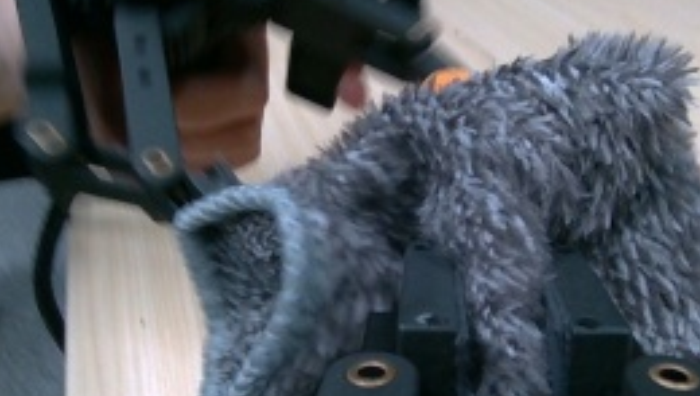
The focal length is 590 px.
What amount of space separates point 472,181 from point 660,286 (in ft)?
0.121

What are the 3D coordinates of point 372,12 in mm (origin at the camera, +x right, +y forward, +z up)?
(7, 174, 54)

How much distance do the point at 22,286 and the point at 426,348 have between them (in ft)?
5.016

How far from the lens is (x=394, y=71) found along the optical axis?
0.177m

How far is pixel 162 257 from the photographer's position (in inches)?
11.91

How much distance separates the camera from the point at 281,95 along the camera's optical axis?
42.1cm

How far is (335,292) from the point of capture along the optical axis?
88 millimetres

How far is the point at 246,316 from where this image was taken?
9.6cm

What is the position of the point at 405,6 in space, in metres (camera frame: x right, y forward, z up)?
(0.017, 0.180, 0.058)

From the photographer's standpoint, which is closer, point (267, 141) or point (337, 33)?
point (337, 33)

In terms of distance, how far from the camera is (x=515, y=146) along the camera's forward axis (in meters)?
0.087

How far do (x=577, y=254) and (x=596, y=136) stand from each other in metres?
0.019

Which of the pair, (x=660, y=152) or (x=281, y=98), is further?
(x=281, y=98)

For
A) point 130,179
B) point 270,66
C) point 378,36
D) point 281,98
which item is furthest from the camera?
point 270,66

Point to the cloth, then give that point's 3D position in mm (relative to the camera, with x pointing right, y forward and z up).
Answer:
(612,184), at (42, 89, 2)

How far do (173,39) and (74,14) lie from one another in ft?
0.076

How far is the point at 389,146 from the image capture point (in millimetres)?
93

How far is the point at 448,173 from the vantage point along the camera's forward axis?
0.088 m
